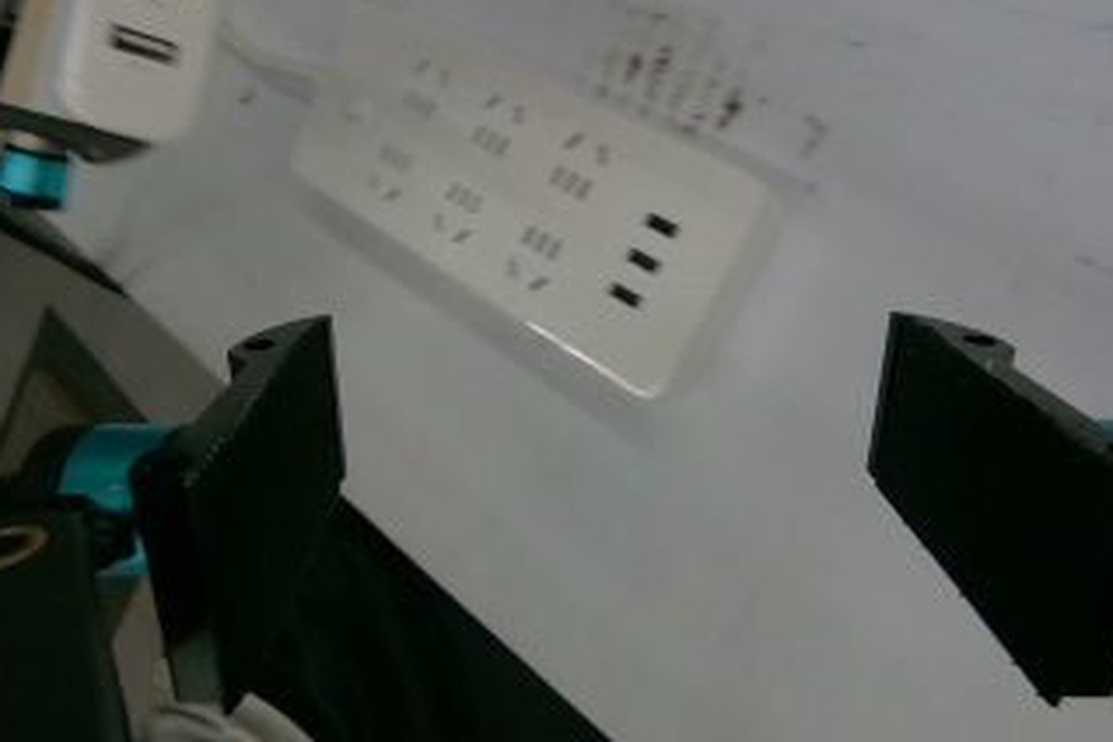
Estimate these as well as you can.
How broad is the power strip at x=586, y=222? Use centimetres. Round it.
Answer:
9
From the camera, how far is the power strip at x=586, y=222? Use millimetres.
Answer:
283
